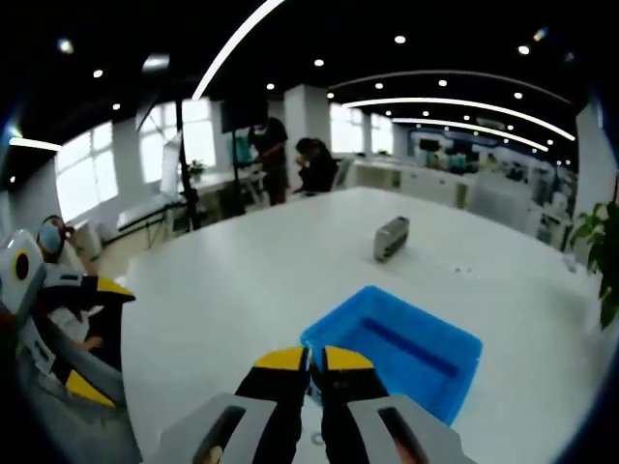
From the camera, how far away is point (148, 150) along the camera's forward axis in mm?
2366

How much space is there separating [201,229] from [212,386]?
56.5cm

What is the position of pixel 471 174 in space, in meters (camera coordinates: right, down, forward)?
(3.670, -1.616, 3.450)

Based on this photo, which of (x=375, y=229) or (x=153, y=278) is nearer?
(x=153, y=278)

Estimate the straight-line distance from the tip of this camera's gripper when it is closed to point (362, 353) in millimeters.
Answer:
130

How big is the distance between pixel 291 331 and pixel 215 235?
44.1 cm

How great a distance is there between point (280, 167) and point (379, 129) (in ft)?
14.34

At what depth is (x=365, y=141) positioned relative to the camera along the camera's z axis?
516.1 centimetres

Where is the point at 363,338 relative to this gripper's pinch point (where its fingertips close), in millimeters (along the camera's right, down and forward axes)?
(61, 61, 114)

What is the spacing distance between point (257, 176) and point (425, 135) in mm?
5107

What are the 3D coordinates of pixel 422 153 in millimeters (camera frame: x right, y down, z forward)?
(2674, -2227, 4105)

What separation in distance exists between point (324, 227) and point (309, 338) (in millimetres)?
421

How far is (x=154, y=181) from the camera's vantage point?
103.79 inches

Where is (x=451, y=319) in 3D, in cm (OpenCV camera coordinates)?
(21.5, 11.7, 24.8)

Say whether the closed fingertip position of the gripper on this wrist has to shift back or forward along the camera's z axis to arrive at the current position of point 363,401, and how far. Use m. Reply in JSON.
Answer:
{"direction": "back", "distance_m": 0.073}

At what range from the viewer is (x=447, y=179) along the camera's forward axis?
195.8cm

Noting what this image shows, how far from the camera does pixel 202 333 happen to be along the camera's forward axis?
248mm

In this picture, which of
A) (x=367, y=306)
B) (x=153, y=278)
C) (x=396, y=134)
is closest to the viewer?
(x=367, y=306)

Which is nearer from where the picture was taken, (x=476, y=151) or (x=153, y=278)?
(x=153, y=278)

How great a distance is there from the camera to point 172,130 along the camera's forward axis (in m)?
2.53

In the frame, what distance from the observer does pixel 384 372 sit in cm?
19.0

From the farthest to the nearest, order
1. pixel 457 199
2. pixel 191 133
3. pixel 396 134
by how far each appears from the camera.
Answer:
1. pixel 396 134
2. pixel 191 133
3. pixel 457 199

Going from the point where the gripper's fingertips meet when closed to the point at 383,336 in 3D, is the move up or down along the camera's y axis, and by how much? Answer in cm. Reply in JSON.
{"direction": "down", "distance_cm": 6.0}

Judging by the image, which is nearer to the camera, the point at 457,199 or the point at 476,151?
the point at 457,199

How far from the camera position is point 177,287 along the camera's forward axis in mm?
345

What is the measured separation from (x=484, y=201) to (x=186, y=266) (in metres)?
1.61

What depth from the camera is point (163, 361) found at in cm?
19.2
